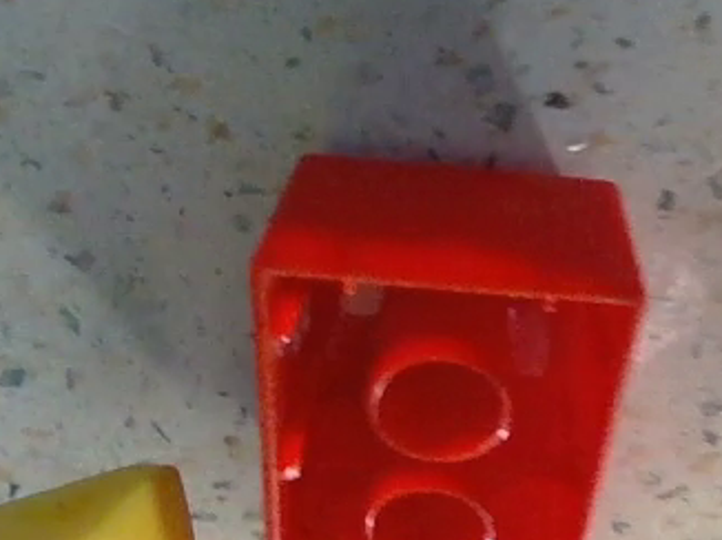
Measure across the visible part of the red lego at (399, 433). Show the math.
Actual span ≈ 3.1 cm
Edge pixels: (262, 433), (610, 433)
Span in the image = 610 - 262 = 348 px
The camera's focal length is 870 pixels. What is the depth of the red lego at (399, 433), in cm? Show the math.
Depth = focal length · actual span / span in the image = 870 · 3.1 / 348 = 7.8 cm
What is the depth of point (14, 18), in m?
0.083
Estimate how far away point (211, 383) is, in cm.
10.5
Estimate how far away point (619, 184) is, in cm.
9.1
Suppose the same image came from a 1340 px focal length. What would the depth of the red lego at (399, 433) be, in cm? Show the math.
Depth = focal length · actual span / span in the image = 1340 · 3.1 / 348 = 11.9 cm
